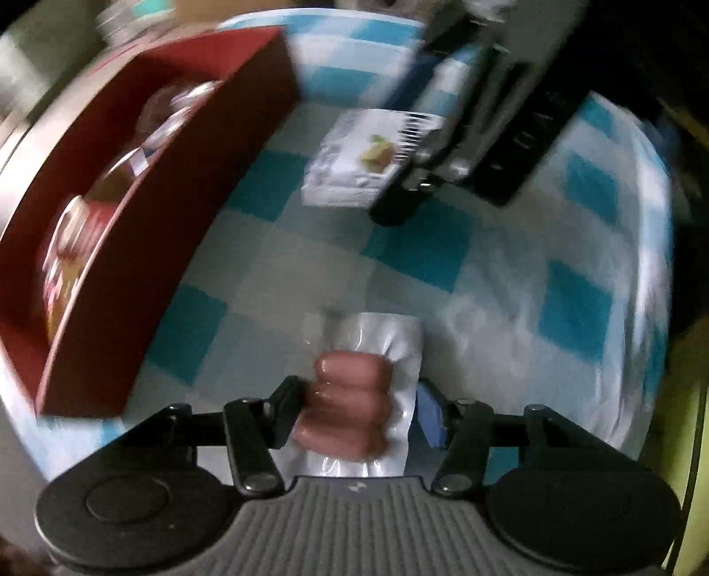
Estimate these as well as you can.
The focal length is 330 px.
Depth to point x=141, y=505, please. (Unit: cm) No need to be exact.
4 cm

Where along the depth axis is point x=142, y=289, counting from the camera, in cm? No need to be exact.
15 cm

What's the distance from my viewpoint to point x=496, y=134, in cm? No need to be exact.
8 cm

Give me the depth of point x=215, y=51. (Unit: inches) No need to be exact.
7 in

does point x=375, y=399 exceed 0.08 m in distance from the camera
yes

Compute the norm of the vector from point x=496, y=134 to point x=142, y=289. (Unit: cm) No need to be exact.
18 cm

